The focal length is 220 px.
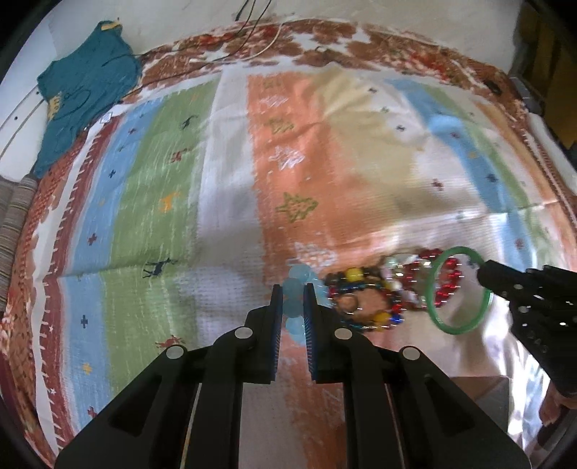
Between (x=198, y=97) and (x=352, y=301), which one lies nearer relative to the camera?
(x=352, y=301)

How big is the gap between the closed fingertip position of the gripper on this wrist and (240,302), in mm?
67

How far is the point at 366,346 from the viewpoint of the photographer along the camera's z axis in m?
0.07

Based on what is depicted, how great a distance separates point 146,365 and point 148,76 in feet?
2.23

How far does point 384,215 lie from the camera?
0.21 m

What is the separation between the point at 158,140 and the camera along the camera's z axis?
27.4 centimetres

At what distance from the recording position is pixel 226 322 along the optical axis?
0.17m

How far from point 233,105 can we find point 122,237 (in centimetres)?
25.4

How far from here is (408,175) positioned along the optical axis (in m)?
0.24

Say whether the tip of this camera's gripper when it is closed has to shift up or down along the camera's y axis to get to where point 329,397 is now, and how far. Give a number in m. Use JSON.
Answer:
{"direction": "down", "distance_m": 0.095}

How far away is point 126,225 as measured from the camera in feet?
0.68

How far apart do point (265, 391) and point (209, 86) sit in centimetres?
48.6

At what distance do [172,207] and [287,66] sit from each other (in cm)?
40.1

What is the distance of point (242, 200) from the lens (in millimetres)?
226

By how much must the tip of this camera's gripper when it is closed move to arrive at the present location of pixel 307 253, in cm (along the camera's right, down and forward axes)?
(1.3, -2.2, 6.0)

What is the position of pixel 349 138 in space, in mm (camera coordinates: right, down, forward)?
(76, -134, 272)

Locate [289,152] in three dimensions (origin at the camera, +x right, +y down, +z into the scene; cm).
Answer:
(-0.4, -10.5, 25.6)

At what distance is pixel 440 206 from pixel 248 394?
0.28 meters

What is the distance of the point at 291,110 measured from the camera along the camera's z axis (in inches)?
11.70

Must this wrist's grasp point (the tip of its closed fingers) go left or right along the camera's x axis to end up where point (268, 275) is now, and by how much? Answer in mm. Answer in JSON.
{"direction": "left", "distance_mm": 20}

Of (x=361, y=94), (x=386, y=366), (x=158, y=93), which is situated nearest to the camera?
(x=386, y=366)

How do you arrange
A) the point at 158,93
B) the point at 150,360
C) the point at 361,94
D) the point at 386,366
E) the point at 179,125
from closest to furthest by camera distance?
the point at 386,366
the point at 150,360
the point at 179,125
the point at 361,94
the point at 158,93

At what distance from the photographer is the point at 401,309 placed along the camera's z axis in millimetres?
176

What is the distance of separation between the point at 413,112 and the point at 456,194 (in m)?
0.19

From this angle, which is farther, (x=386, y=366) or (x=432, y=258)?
(x=432, y=258)

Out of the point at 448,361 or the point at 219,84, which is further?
the point at 219,84

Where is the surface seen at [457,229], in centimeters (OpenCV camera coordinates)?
(19.3, -1.0, 20.8)
